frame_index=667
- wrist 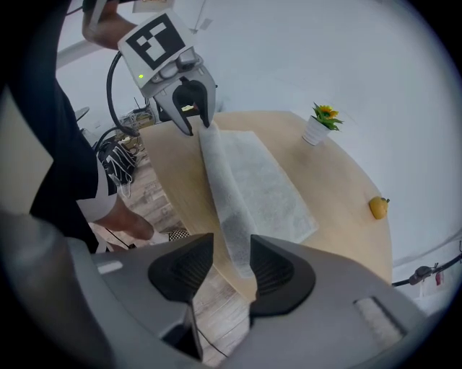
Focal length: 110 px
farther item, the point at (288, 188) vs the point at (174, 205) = the point at (288, 188)
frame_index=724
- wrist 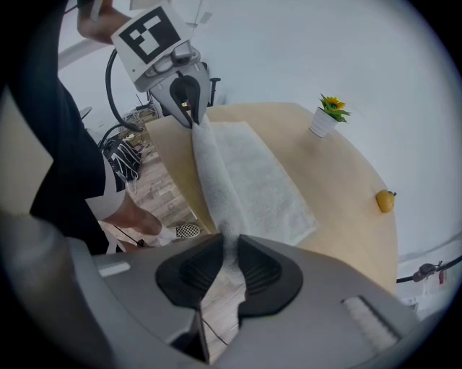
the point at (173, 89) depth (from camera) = 13 centimetres
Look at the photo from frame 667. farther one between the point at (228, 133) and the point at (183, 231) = the point at (183, 231)
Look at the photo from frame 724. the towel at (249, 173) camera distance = 18 centimetres
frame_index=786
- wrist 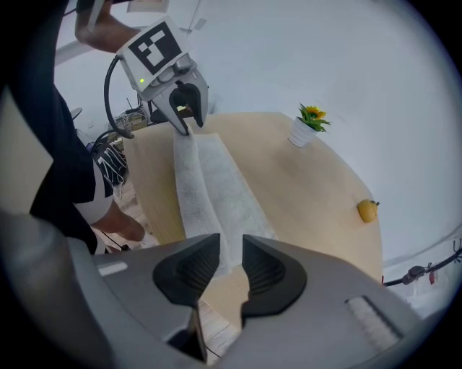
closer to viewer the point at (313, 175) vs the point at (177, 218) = the point at (177, 218)
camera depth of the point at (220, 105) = 124 centimetres
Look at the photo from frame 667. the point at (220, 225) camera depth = 14 centimetres
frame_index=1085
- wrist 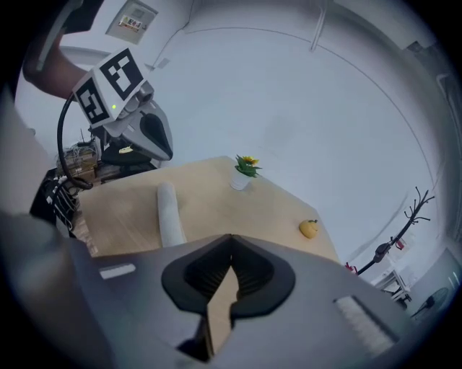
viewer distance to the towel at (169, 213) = 26 centimetres
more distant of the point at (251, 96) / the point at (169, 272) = the point at (251, 96)
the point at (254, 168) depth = 52 centimetres
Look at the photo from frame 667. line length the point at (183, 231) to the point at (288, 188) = 81 centimetres
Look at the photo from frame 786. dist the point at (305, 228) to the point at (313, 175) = 21 centimetres
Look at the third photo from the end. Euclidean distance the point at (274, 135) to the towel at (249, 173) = 17 centimetres
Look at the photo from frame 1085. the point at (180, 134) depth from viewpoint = 122 centimetres
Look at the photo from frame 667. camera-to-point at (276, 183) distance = 20 centimetres
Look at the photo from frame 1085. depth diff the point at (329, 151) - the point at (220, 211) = 32 centimetres
